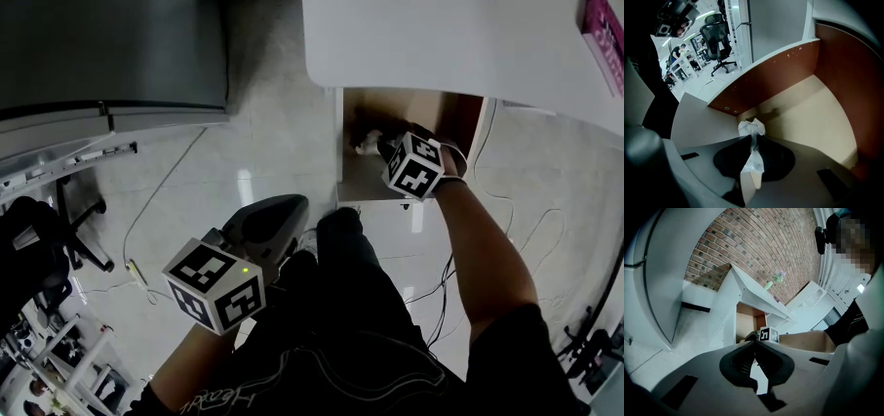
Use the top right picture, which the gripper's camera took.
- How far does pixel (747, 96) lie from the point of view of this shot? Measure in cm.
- Roughly 14.0 cm.
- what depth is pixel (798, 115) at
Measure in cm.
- Roughly 13.4 cm.
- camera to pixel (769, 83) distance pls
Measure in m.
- Roughly 0.129 m.
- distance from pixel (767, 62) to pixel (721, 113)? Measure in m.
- Roughly 0.162 m.
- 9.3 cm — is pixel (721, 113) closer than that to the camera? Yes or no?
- No.
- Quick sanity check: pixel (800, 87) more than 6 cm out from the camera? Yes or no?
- Yes.
